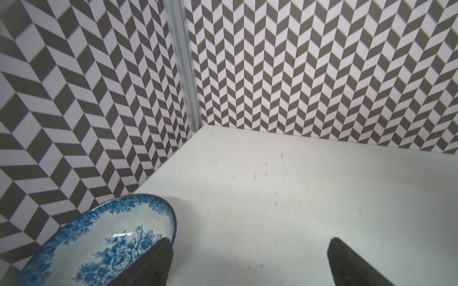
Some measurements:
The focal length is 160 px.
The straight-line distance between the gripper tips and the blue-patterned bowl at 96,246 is 9 in.
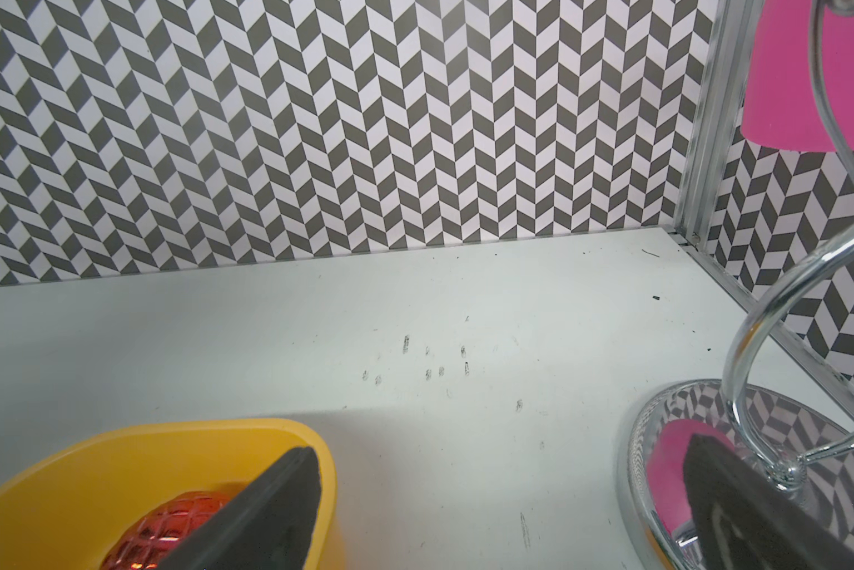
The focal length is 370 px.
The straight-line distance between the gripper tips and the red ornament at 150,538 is 8 in.
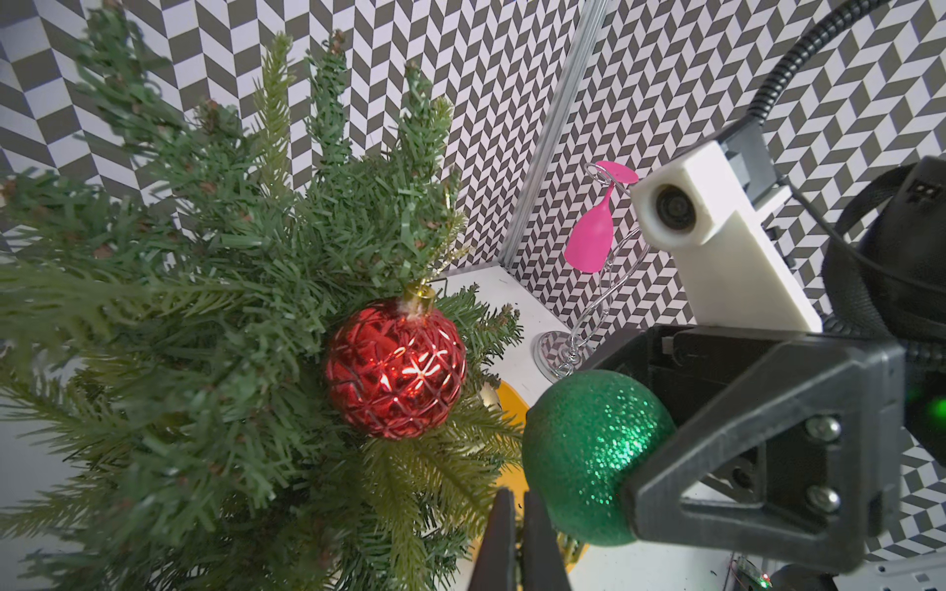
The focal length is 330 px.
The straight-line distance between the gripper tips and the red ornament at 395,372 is 2 in.
